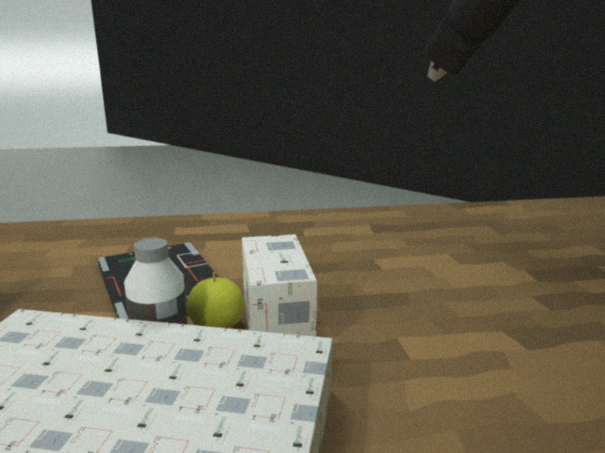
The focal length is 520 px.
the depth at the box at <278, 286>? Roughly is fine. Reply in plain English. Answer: Its depth is about 0.49 metres.
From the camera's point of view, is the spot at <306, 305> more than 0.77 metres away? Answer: Nope
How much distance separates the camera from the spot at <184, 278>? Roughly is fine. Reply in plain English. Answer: Maybe 0.66 metres.
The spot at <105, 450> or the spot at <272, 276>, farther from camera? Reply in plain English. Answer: Probably the spot at <272, 276>.
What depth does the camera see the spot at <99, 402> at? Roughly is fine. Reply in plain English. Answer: 0.37 metres, roughly.
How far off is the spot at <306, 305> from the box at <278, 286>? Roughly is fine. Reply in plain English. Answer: I get 0.04 metres.
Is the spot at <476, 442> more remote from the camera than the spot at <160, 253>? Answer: Nope
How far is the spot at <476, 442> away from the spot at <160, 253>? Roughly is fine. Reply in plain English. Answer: It comes to 0.31 metres.
